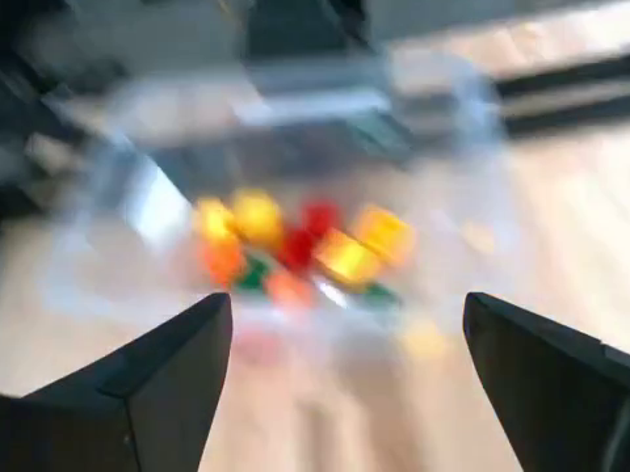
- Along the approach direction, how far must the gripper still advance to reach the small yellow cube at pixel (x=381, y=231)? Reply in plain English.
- About 249 mm.
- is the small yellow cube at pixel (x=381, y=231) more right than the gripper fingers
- yes
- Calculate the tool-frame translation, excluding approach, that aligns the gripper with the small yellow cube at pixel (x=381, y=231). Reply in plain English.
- Shift 48 mm right and 69 mm down.
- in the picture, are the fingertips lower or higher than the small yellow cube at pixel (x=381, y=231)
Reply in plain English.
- In the picture, the fingertips appear lower than the small yellow cube at pixel (x=381, y=231).
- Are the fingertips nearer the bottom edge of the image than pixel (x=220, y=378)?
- No.
